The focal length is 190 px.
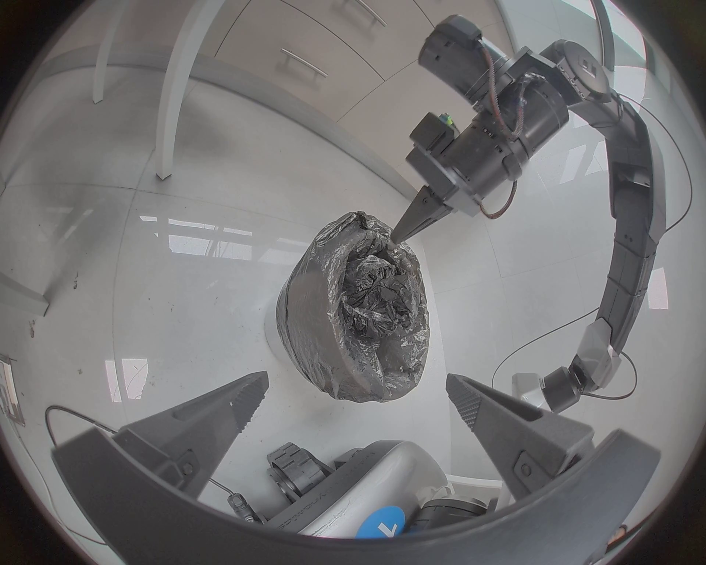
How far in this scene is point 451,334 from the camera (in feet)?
3.298

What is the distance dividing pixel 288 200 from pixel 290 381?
0.451 metres

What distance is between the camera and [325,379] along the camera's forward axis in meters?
0.211

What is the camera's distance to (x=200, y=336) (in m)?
0.269

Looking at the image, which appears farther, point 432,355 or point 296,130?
point 432,355

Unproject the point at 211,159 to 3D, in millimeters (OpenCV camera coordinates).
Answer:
(-330, -288, 333)

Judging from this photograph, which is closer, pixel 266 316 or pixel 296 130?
pixel 266 316

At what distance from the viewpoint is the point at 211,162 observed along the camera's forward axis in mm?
331

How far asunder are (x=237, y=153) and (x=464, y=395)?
0.604 m

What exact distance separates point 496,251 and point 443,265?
12.31 inches

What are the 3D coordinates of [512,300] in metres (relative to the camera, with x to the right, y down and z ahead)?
(0.807, 0.089, 0.785)

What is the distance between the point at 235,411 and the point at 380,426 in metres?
0.612

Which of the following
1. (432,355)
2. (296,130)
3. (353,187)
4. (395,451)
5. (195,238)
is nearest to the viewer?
(395,451)

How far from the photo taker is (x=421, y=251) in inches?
43.83

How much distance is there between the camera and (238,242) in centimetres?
35.9

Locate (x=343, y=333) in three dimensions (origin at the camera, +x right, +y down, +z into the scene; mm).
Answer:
(-9, 50, 185)

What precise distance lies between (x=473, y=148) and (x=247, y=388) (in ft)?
0.703

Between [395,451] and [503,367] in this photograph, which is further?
[503,367]

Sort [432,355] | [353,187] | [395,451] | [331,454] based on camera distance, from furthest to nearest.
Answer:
[432,355], [353,187], [331,454], [395,451]

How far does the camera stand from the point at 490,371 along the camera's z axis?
0.831 m

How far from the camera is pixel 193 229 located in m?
0.292

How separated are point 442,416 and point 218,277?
1.185 m

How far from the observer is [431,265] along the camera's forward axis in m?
1.106
